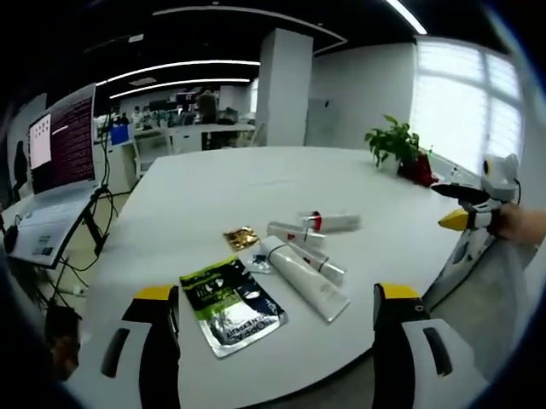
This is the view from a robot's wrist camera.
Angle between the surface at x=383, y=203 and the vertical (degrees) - 90 deg
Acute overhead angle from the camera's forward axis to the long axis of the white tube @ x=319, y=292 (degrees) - 44 deg
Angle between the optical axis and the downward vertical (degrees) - 61 deg
